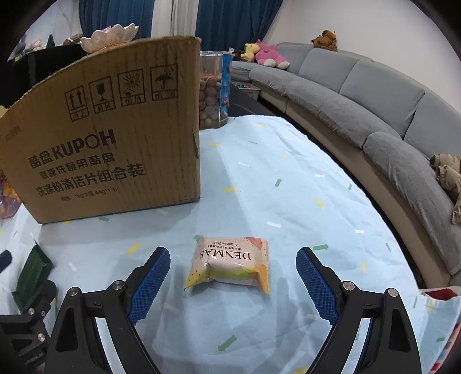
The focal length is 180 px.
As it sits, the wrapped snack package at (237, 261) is 28 mm tall.
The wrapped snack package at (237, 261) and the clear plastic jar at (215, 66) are 275 mm apart.
